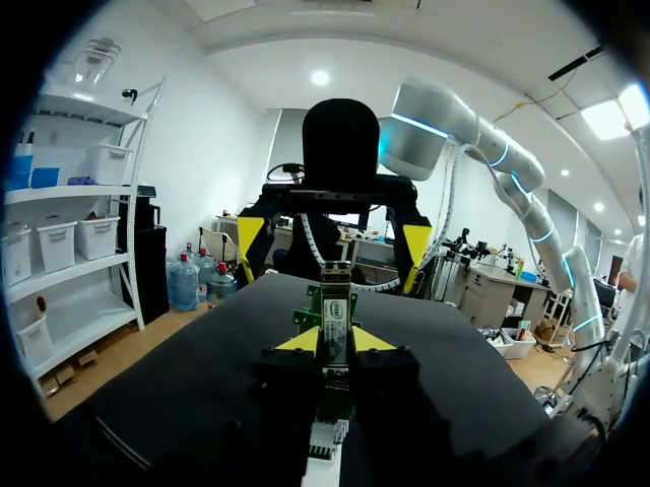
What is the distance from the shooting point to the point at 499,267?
231.5 centimetres

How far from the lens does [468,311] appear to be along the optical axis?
1.76m

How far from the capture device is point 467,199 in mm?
2758

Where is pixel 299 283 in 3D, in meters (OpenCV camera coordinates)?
(-0.117, 0.116, 0.687)

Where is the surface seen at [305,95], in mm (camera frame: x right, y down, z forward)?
(-413, -2118, 2402)

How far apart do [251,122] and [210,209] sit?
1493mm

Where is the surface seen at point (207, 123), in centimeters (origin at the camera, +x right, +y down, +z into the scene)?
(-145.6, -143.0, 181.6)

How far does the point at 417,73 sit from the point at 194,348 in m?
2.50

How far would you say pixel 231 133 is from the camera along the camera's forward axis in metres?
2.32

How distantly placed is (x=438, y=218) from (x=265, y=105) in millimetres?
3256

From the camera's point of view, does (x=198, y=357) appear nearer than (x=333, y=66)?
Yes

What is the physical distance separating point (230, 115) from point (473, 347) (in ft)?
10.32

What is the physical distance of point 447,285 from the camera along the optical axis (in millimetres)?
2239

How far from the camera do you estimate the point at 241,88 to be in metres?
2.12

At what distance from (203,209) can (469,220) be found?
369.3 cm

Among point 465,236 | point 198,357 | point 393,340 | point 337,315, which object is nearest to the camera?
point 337,315

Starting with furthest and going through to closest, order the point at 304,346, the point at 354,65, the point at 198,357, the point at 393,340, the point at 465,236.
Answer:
the point at 465,236 > the point at 354,65 > the point at 393,340 > the point at 198,357 > the point at 304,346

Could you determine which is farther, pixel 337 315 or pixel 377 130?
pixel 377 130

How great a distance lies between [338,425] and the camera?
0.11 meters

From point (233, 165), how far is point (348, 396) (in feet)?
10.24

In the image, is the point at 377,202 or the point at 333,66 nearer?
the point at 377,202

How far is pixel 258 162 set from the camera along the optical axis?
10.156ft

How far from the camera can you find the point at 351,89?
2107 mm
